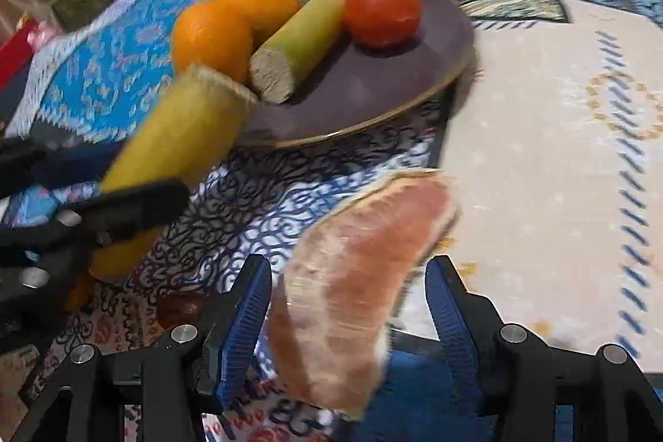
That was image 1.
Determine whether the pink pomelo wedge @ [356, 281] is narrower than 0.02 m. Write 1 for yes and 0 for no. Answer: 0
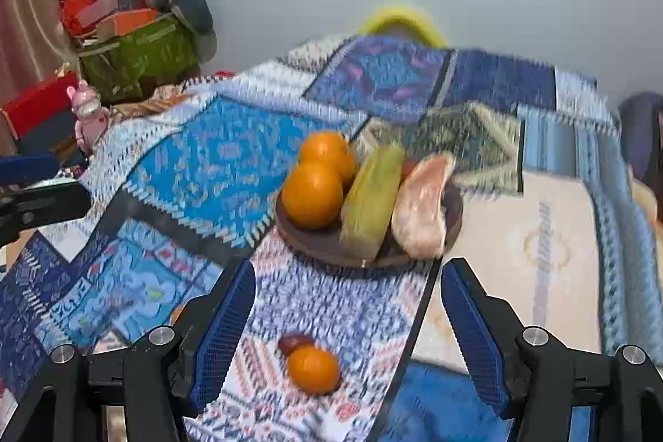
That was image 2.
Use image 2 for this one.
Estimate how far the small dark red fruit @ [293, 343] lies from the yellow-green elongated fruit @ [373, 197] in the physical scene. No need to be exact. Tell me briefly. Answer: 0.14 m or so.
